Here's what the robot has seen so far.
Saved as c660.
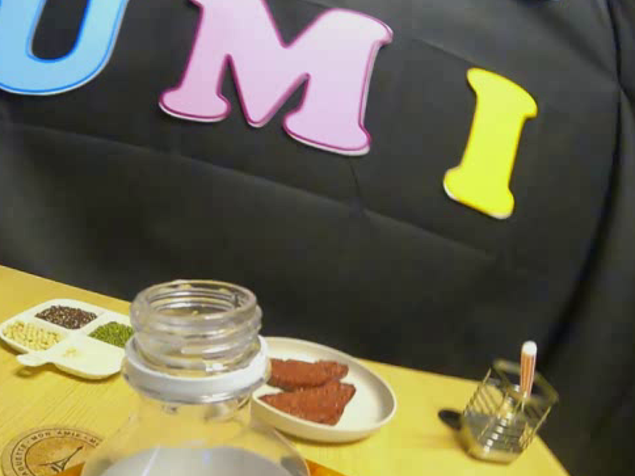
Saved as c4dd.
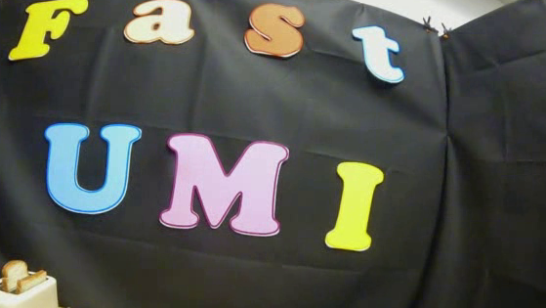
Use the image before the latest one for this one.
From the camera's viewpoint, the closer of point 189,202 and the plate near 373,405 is the plate near 373,405.
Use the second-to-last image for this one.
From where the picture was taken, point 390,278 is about 70.7 cm away.
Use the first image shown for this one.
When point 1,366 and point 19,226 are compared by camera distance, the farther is point 19,226.
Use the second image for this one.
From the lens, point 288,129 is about 94.1 cm away.
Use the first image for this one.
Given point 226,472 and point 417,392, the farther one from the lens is point 417,392.
